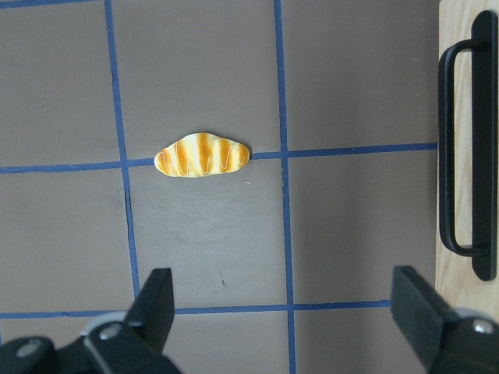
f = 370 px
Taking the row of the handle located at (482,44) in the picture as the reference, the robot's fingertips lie below it.
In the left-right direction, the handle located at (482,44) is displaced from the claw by 0.17 meters to the right.
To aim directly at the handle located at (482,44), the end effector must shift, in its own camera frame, up.
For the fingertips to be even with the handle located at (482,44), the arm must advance 0.18 meters.
